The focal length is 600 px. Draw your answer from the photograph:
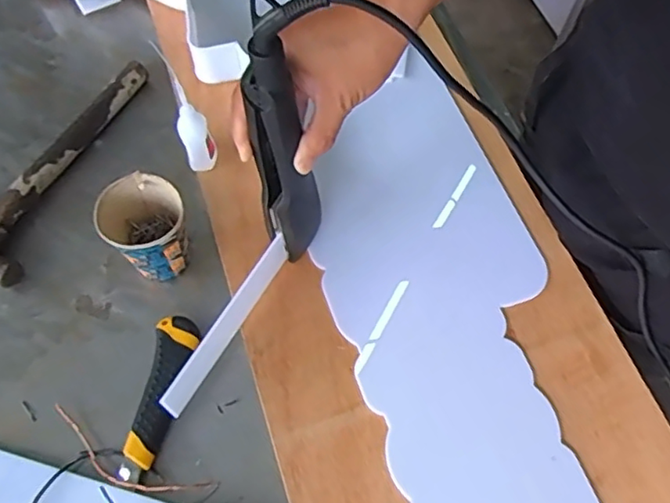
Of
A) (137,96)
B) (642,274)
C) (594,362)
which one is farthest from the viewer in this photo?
(137,96)

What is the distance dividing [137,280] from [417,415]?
0.308 meters

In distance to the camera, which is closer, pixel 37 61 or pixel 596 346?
pixel 596 346

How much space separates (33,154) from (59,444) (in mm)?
329

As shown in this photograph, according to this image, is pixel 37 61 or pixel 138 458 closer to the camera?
pixel 138 458

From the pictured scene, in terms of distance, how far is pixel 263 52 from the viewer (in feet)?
1.162

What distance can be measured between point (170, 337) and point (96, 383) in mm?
81

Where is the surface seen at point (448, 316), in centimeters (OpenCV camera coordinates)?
(11.0, 6.2, 57.6)

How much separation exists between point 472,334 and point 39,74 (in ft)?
1.979

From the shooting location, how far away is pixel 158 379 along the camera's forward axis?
0.541 meters

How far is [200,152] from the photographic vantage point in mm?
622

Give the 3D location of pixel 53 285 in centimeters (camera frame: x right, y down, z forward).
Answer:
(-28.4, 3.4, 60.5)

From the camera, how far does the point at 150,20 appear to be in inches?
30.16

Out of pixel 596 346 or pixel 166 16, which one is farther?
pixel 166 16

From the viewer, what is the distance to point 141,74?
0.711 m

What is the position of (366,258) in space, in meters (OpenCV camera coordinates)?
(0.032, 0.007, 0.601)

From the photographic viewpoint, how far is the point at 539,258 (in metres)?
0.597

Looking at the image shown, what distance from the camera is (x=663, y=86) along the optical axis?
29.9 cm

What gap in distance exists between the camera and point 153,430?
1.723 ft

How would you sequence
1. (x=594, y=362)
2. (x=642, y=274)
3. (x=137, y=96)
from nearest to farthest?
1. (x=642, y=274)
2. (x=594, y=362)
3. (x=137, y=96)

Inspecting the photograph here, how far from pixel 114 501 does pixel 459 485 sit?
0.951 feet

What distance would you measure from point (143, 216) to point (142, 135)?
0.496 feet

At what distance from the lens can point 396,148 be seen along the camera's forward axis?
25.59 inches
